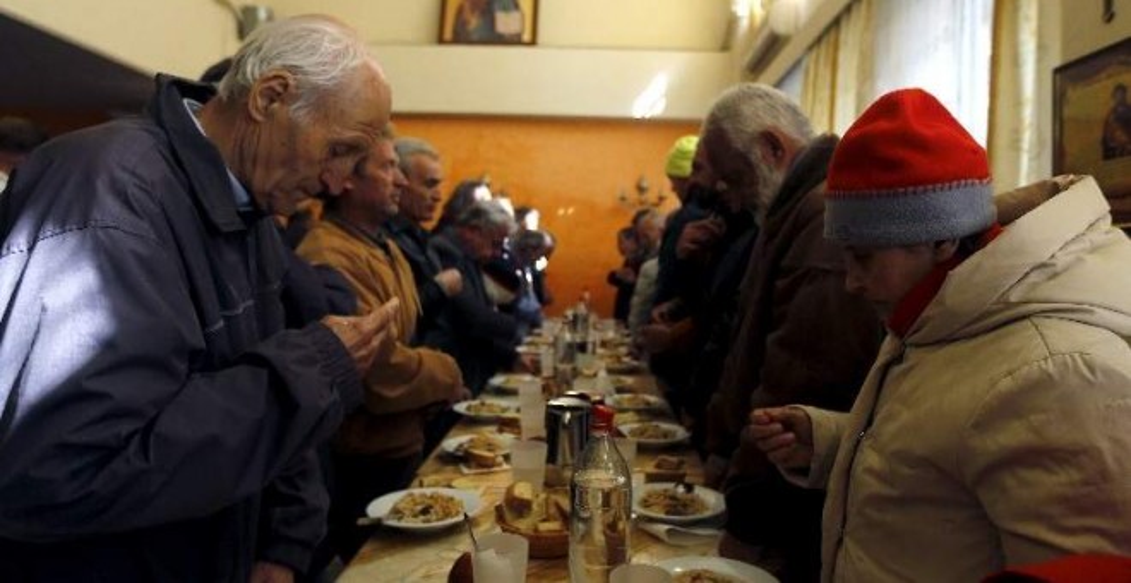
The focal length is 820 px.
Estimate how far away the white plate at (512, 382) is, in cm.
344.7
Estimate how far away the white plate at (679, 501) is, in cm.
177.9
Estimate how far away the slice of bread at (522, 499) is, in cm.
157.4
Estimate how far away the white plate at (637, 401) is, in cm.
306.8
